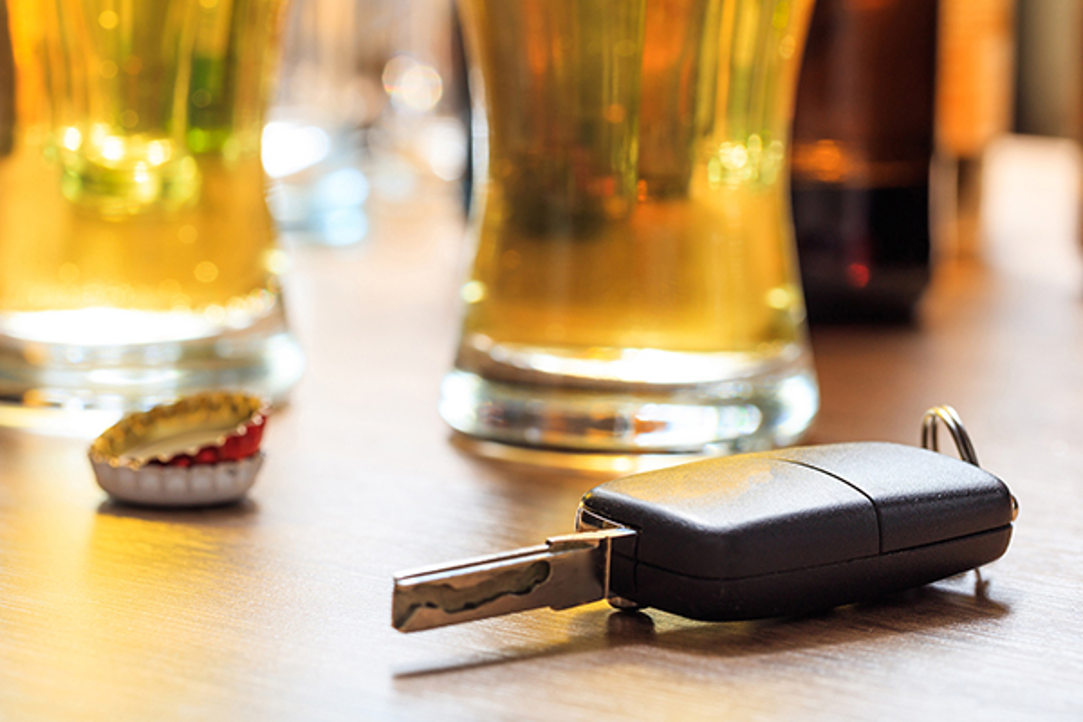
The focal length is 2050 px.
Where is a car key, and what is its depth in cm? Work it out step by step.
Location: (744, 536)
Edge pixels: (392, 601), (1009, 493)
Apparent size = √((1009 − 392)² + (601 − 493)²) = 626 px
True size ≈ 9.3 cm
Distance = focal length × true size ÷ apparent size = 2050 × 9.3 ÷ 626 = 30.5 cm
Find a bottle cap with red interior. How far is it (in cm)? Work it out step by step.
Location: (183, 452)
Edge pixels: (94, 473), (262, 432)
Apparent size = √((262 − 94)² + (473 − 432)²) = 173 px
True size ≈ 3.1 cm
Distance = focal length × true size ÷ apparent size = 2050 × 3.1 ÷ 173 = 36.7 cm
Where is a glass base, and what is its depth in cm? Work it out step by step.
Location: (632, 403)
Edge pixels: (441, 399), (816, 403)
Apparent size = √((816 − 441)² + (403 − 399)²) = 375 px
True size ≈ 7.6 cm
Distance = focal length × true size ÷ apparent size = 2050 × 7.6 ÷ 375 = 41.5 cm
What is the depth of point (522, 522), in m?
0.371
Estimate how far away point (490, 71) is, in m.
0.411
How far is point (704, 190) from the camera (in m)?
0.412
